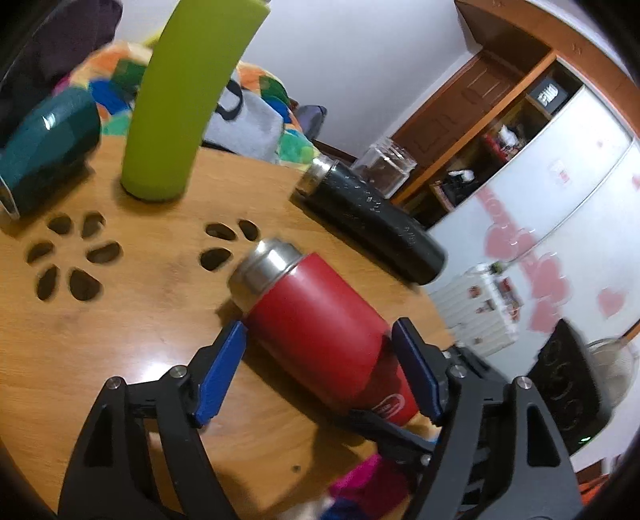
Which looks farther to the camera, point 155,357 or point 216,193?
point 216,193

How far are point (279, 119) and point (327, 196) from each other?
1.044 ft

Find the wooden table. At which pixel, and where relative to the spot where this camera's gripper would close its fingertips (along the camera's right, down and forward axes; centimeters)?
[120, 328], offset (-10.7, 0.3, -3.5)

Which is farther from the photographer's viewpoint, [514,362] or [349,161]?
[349,161]

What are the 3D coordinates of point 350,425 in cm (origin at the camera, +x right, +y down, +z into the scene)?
(1.6, 9.0, 11.0)

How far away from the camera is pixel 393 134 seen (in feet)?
7.331

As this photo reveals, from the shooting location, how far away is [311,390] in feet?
0.397

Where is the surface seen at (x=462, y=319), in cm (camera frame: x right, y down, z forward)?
(57.9, 25.1, 86.5)

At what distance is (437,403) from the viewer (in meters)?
0.061

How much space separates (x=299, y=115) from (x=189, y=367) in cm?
186.5

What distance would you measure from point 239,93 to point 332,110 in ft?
5.555

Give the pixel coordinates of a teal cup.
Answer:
(44, 148)

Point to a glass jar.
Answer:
(384, 168)

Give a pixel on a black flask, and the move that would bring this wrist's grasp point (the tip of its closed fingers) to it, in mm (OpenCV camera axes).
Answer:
(372,220), offset (58, -77, 137)

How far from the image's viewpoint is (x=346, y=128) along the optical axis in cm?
206.9

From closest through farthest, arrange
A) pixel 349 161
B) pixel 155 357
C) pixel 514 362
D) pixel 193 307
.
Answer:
pixel 155 357, pixel 193 307, pixel 514 362, pixel 349 161

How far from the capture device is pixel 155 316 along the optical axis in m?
0.114

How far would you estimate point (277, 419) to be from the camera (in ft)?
0.386

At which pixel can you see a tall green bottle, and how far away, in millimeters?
(188, 96), 115 millimeters

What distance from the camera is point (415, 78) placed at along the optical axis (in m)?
1.724

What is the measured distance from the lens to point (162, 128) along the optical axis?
122 millimetres

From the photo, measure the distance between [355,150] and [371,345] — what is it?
2.585 meters
